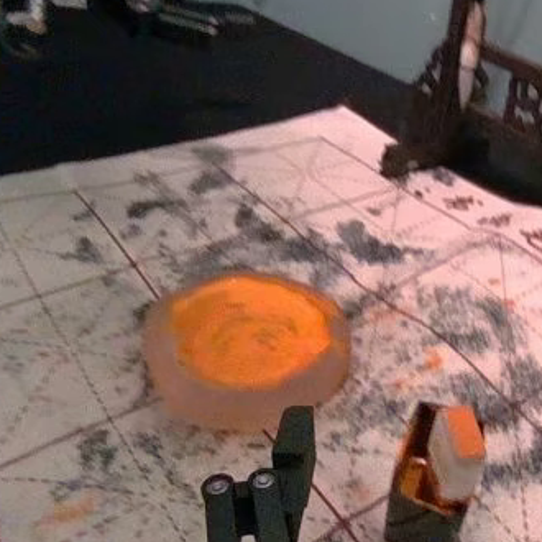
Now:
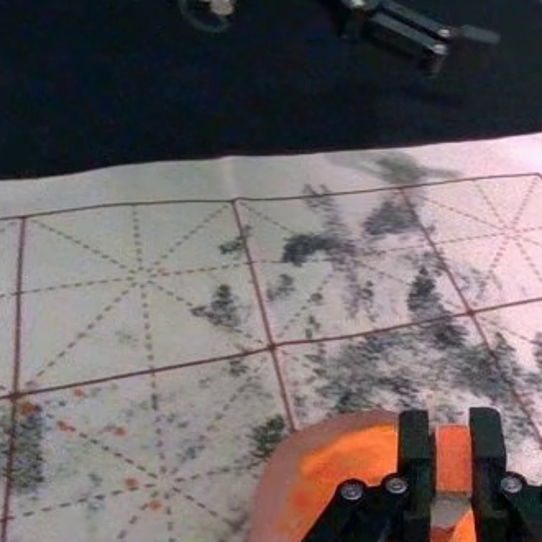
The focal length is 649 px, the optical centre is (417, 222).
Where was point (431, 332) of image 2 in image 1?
[257, 236]
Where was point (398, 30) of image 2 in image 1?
[177, 23]
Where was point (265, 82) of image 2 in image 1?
[79, 117]
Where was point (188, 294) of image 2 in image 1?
[54, 248]
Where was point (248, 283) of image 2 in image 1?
[104, 233]
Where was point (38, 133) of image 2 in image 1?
out of view
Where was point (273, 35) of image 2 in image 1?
[77, 86]
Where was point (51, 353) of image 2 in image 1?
out of view
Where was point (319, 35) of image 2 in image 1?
[119, 81]
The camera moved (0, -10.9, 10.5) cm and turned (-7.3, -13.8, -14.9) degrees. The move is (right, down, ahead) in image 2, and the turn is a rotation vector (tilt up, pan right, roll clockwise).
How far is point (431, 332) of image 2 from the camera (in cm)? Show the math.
Same point in image 1: (257, 236)
Lens distortion: small
Without the rotation = (257, 236) rotated by (7.3, 13.8, 14.9) degrees = (427, 134)
Shift in y = 134 - 332 = -198 px
Pixels from centre = 134 - 222 = -88 px
Depth = (focal length · move down - pixels from centre · move ahead) / shift = (649 · (-10.9) - (-88) · 10.5) / (-198) = (-7074.1 - (-924)) / (-198) = -6150.1 / (-198) = 31.1 cm
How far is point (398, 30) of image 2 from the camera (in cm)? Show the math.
Same point in image 1: (177, 23)
Lens distortion: small
Without the rotation = (177, 23) rotated by (7.3, 13.8, 14.9) degrees = (403, -95)
Shift in y = -95 - 30 = -125 px
Pixels from centre = -95 - 222 = -317 px
Depth = (focal length · move down - pixels from centre · move ahead) / shift = (649 · (-10.9) - (-317) · 10.5) / (-125) = (-7074.1 - (-3328.5)) / (-125) = -3745.6 / (-125) = 30.0 cm
